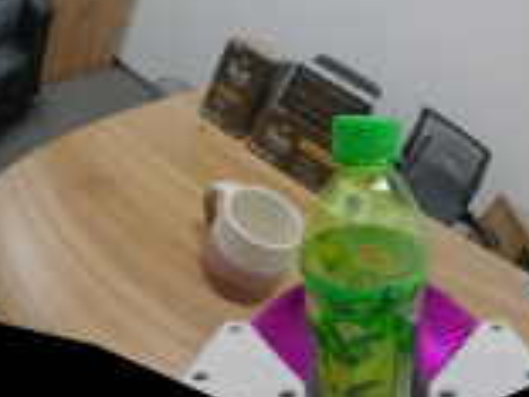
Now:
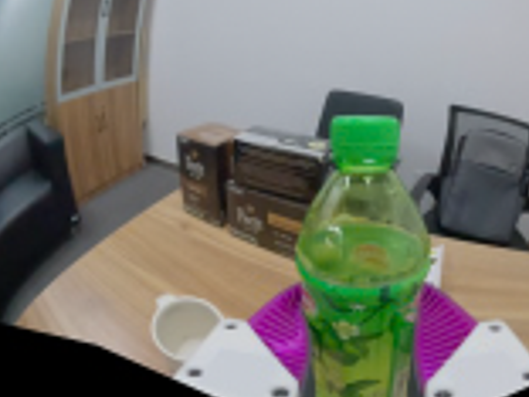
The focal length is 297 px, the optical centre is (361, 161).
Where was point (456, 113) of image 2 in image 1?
[426, 115]
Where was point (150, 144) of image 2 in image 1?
[123, 46]
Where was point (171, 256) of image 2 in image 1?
[189, 151]
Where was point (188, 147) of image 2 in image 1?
[239, 53]
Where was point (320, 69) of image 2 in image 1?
[315, 31]
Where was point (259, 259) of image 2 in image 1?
[275, 178]
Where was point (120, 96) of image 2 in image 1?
out of view
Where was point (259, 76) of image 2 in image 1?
[255, 16]
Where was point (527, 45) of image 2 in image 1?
[506, 82]
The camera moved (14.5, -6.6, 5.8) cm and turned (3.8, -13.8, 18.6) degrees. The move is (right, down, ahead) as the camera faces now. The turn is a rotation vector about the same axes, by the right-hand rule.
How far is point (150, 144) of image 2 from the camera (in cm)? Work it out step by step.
Same point in image 1: (123, 46)
Lens distortion: too large to triangulate
Estimated depth ≈ 205.7 cm
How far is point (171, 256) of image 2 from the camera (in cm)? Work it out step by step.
Same point in image 1: (189, 151)
Lens distortion: too large to triangulate
Estimated depth ≈ 35.6 cm
